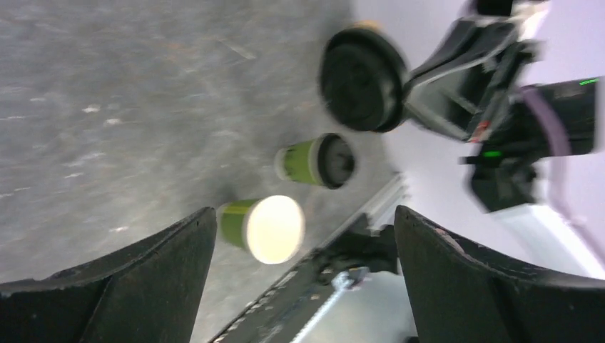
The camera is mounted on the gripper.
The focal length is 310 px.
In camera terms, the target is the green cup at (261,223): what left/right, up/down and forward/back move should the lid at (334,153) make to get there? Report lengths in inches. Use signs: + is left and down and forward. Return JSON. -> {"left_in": 3.9, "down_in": 3.6, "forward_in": -3.4}
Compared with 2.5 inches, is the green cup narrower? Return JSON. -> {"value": false}
